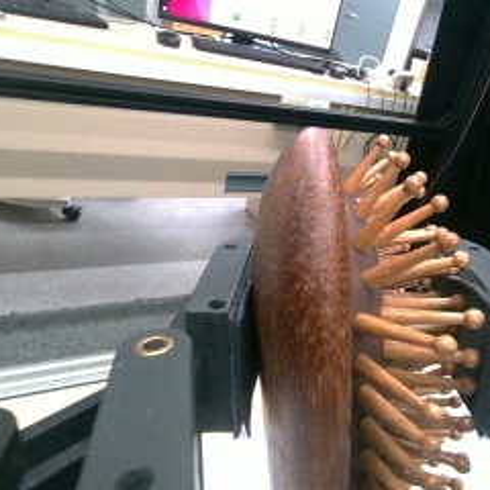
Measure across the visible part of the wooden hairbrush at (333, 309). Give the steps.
Physical size ~ 4.3 cm
Edge pixels: (256, 309), (474, 309)
Size in the image = 474 - 256 = 218 px
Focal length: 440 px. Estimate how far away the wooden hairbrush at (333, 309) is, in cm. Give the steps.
Distance from the camera = focal length * physical size / size in the image = 440 * 4.3 / 218 = 8.7 cm
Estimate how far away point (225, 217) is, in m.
1.994
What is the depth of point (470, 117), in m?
1.232
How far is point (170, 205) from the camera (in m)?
1.977
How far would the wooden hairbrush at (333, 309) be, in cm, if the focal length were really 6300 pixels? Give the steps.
Distance from the camera = focal length * physical size / size in the image = 6300 * 4.3 / 218 = 124.3 cm
